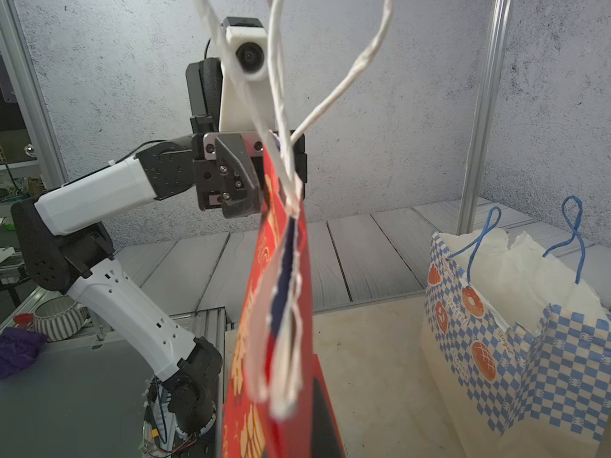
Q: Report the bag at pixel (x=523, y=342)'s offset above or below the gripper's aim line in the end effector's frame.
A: Down 19.9 centimeters
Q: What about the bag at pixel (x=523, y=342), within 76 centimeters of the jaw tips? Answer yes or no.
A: Yes
